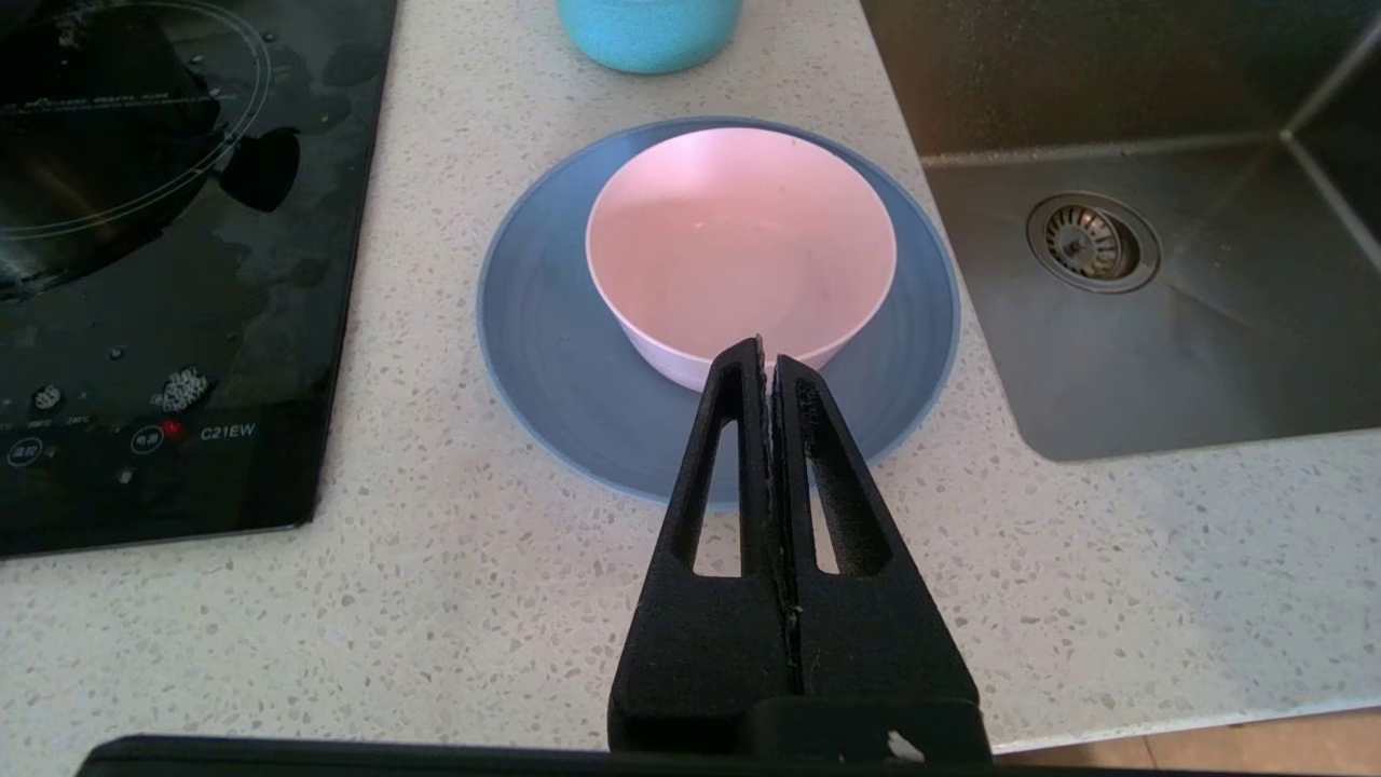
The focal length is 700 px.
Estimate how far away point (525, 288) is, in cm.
30.3
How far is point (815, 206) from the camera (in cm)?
30.2
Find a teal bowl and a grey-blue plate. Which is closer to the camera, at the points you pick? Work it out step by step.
Teal bowl: at (647, 33), depth ~ 36.8 cm
Grey-blue plate: at (541, 355), depth ~ 28.8 cm
Comparison: 28.8 < 36.8
Closer: grey-blue plate
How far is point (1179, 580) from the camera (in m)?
0.263
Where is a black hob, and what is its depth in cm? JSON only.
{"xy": [163, 271], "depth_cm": 32.1}
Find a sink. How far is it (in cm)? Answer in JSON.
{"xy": [1187, 355], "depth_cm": 57.3}
